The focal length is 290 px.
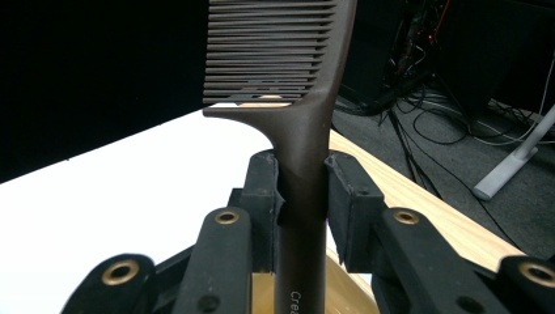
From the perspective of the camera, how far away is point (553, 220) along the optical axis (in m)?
1.08

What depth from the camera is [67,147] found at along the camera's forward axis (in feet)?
1.52

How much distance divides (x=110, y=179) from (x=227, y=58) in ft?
1.05

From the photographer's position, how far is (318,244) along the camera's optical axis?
0.300ft

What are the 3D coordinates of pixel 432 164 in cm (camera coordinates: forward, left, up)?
(130.0, -71.4, -3.5)

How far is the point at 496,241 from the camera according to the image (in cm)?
31.5

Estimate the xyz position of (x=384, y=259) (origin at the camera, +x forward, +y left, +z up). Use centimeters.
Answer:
(6.7, -2.5, -2.4)

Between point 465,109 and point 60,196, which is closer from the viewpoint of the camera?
point 60,196

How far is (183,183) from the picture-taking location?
0.34 metres

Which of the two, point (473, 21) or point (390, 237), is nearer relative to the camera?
point (390, 237)

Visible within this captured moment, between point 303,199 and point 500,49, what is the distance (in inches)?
58.26

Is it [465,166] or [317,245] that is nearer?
[317,245]

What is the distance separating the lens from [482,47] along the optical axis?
4.104 ft

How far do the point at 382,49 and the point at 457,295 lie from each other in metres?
1.55

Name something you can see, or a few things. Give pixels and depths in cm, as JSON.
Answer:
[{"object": "comb", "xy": [297, 98], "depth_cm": 8.8}]

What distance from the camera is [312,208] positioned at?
0.295 ft

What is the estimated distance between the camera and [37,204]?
0.32 m
